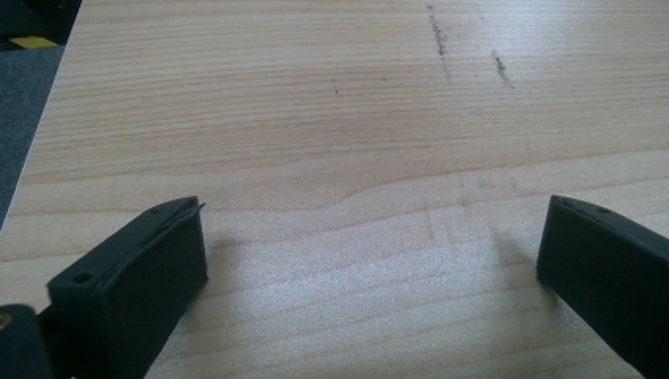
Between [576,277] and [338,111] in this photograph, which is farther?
[338,111]

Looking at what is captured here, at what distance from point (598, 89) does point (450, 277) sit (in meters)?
0.095

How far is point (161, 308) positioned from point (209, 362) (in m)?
0.028

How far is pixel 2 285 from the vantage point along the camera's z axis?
0.096m

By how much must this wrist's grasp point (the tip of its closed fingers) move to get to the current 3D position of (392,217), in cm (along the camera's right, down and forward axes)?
(0.8, 0.1, -0.9)

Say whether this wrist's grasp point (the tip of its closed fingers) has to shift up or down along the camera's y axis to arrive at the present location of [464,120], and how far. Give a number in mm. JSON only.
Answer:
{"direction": "up", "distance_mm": 32}

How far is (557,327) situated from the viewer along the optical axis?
0.090 m

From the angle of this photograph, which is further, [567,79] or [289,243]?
[567,79]

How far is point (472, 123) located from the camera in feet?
0.392

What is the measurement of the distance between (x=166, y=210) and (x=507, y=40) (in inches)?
5.51

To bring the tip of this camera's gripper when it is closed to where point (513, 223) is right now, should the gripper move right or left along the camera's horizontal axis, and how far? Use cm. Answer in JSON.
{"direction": "right", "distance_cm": 4.4}

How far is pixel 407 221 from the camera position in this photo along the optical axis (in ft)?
0.341

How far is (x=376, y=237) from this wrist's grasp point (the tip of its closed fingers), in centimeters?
1.4

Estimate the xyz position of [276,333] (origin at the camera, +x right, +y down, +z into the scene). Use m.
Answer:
(-0.015, 0.038, 0.090)

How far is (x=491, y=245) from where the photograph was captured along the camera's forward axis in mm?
100

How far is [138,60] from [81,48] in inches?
1.02

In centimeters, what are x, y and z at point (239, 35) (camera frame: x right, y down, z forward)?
(-3.9, -6.3, 14.0)

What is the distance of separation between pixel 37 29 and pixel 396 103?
4.202 ft

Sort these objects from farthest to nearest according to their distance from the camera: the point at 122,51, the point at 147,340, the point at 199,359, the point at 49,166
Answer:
the point at 122,51, the point at 49,166, the point at 199,359, the point at 147,340

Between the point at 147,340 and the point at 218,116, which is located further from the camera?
the point at 218,116

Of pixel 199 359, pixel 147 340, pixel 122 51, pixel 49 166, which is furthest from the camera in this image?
pixel 122 51

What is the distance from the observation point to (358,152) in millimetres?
115

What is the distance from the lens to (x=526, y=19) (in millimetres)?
143

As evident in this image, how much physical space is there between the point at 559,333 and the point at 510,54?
0.102 meters

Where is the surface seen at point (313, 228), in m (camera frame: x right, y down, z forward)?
(-0.007, 0.012, 0.103)

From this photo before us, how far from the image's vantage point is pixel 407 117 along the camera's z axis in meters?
0.121

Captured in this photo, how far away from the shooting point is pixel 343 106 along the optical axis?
0.123m
